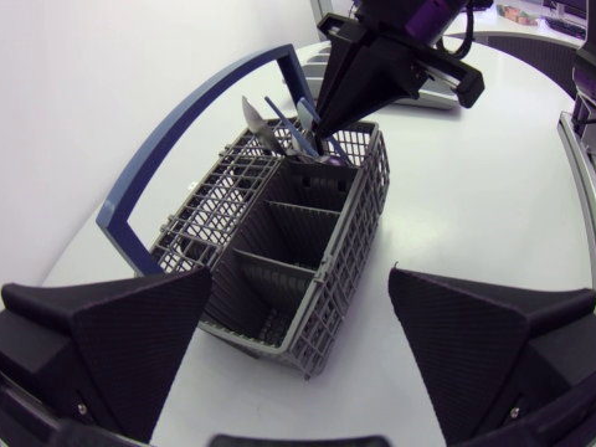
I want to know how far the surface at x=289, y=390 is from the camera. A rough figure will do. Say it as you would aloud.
twenty-three centimetres
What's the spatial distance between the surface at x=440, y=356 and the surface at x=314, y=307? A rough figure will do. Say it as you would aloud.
ten centimetres
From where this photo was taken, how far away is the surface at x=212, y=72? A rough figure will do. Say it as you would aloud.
seventy-six centimetres
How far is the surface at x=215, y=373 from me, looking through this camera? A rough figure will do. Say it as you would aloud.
twenty-six centimetres
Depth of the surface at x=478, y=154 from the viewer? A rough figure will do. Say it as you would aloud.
thirty-four centimetres
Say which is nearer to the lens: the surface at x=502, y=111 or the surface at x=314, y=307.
the surface at x=314, y=307
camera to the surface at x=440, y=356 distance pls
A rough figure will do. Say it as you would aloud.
seven centimetres
